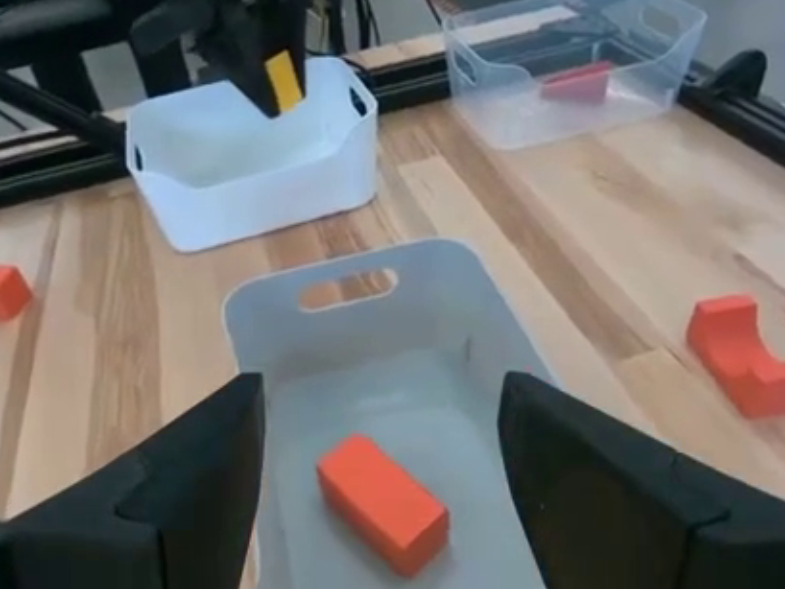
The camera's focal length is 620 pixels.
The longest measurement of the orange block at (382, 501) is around 66 mm.
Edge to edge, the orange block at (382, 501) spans 34 mm.
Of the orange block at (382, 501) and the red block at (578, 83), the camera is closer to the orange block.
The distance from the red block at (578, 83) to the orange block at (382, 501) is 405 mm.
